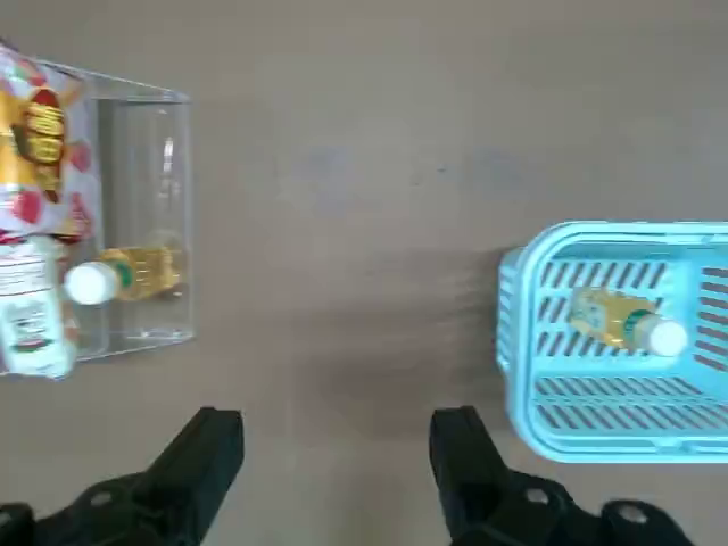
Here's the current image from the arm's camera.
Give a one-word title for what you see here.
Sorting
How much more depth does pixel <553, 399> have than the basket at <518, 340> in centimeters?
Compared with the basket at <518, 340>, pixel <553, 399> is farther from the lens by 10.7 cm.
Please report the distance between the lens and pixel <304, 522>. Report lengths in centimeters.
Pixel <304, 522> sits 62.4 cm from the camera.
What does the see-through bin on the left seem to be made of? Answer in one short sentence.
It seems to be made of clear plastic.
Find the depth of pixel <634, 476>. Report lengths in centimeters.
The camera sees pixel <634, 476> at a depth of 62.2 cm.
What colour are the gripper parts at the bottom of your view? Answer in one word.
Black
